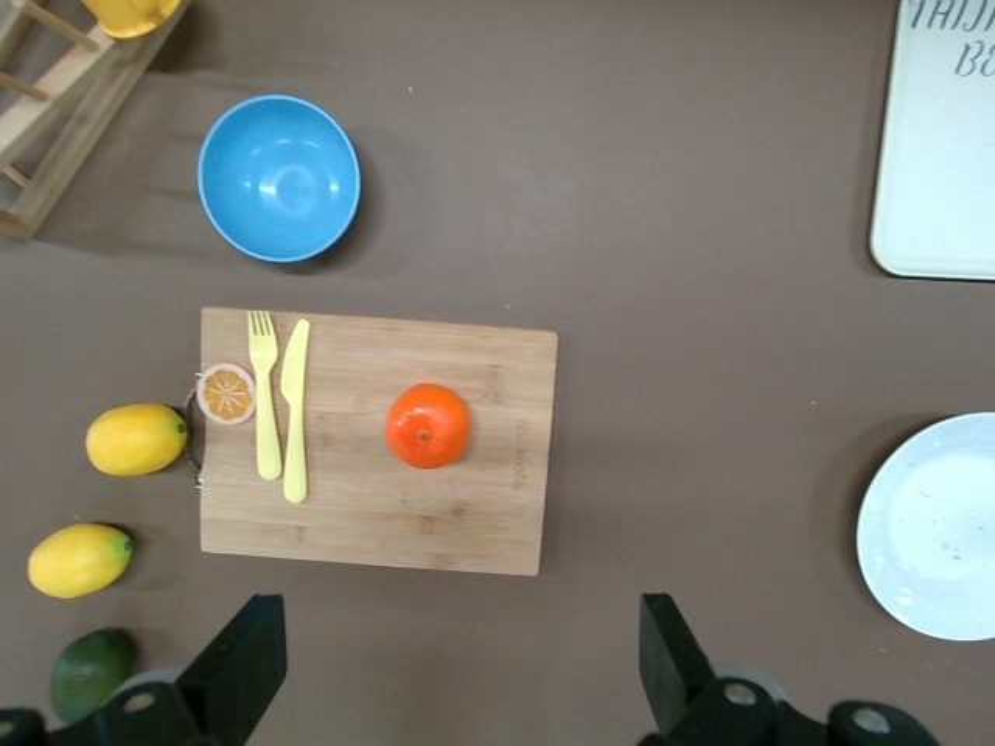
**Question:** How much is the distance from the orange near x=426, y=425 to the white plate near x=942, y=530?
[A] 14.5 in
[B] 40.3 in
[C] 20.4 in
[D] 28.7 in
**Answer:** C

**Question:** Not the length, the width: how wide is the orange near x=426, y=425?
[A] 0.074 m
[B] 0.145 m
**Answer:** A

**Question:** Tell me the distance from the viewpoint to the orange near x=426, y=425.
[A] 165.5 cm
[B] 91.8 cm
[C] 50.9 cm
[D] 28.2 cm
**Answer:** C

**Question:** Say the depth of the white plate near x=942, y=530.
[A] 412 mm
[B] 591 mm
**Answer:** B

